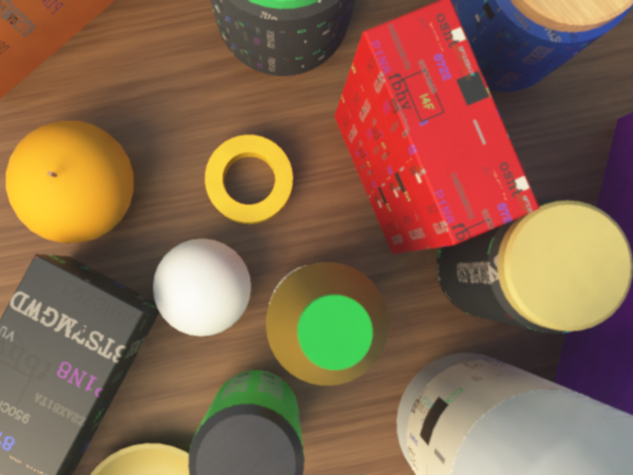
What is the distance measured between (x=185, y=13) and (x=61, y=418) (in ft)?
0.839

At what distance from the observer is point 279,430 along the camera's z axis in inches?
14.18

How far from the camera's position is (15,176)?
0.434 m

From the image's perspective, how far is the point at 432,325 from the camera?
19.67 inches

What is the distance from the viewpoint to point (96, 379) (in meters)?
0.423

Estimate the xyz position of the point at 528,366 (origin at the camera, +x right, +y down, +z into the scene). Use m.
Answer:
(0.133, 0.081, 0.501)

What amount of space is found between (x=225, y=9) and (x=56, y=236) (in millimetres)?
157

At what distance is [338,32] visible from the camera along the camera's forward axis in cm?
45.2

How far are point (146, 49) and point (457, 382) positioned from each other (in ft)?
0.909

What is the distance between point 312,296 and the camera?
1.131 feet

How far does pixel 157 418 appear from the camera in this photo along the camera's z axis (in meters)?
0.490

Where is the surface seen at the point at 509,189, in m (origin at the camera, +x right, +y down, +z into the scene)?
(0.078, -0.019, 0.323)

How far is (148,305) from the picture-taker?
0.460 metres

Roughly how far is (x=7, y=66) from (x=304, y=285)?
0.785 ft

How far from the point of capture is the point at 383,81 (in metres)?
0.325

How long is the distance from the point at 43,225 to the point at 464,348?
0.863 feet

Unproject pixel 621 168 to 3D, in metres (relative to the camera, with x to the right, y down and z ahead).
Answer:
(0.184, -0.041, 0.483)

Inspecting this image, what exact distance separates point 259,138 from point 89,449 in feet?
0.714
